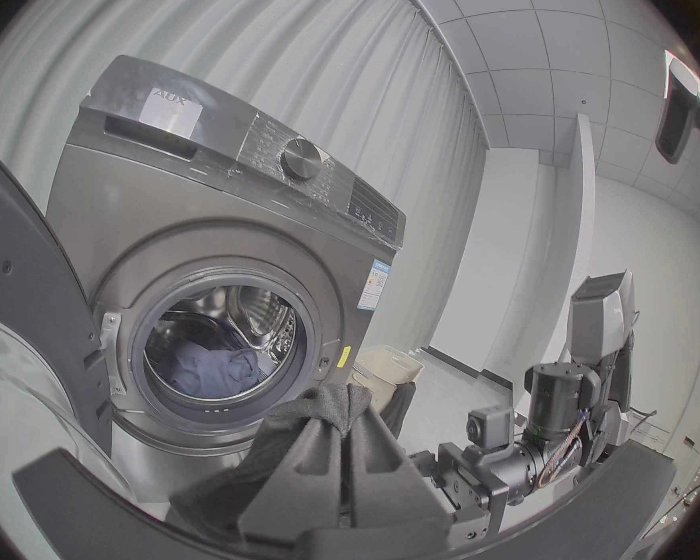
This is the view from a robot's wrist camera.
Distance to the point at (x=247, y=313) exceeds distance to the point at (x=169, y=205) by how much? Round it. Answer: by 41 cm
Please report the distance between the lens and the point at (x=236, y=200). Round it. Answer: The point at (x=236, y=200) sits about 23 cm away.
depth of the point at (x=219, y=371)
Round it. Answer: I'd estimate 41 cm.
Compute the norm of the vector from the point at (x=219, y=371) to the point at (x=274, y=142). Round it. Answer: 49 cm or so.
